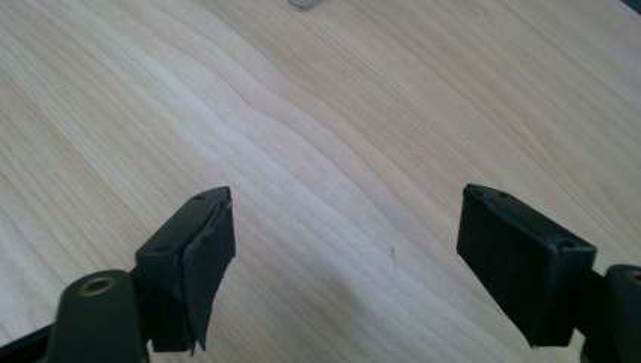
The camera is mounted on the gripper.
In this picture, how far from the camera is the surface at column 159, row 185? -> 0.132 meters
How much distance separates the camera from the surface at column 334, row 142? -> 0.163 meters
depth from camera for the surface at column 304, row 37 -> 0.187 meters
